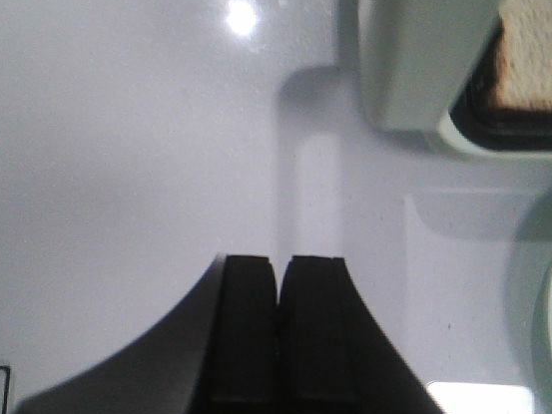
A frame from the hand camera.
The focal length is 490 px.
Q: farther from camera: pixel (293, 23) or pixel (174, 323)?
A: pixel (293, 23)
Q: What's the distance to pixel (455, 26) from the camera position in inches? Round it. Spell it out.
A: five inches
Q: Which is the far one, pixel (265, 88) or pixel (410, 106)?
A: pixel (265, 88)
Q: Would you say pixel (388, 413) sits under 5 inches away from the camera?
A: yes
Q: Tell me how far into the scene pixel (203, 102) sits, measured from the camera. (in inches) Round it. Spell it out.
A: thirteen inches
